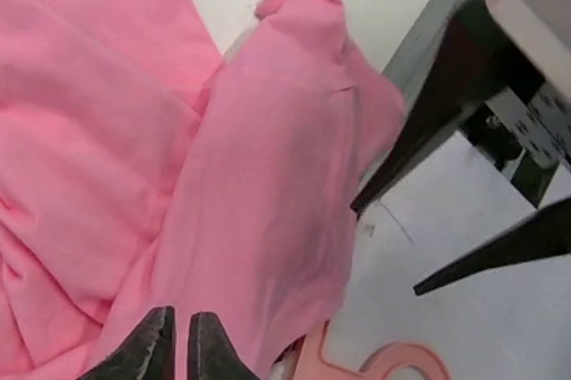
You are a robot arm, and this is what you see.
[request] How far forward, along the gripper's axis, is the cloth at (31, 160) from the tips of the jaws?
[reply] 0.184 m
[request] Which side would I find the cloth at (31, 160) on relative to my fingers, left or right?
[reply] left
